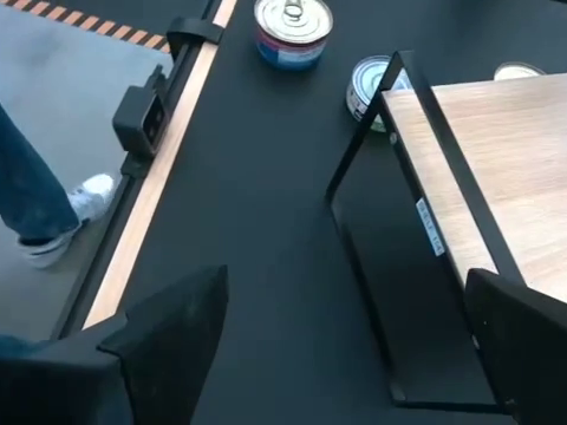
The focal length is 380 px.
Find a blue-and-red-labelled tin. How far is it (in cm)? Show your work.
Location: (295, 21)
Edge pixels: (256, 34), (327, 34)
Size in pixels = 327 - 256 = 71 px
True size ≈ 7.7 cm
Depth = focal length × true size / size in pixels = 380 × 7.7 / 71 = 41.2 cm
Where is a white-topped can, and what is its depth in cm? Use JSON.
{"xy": [369, 70], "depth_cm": 42.1}
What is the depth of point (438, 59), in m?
0.49
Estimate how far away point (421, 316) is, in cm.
34.8
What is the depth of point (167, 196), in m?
0.35
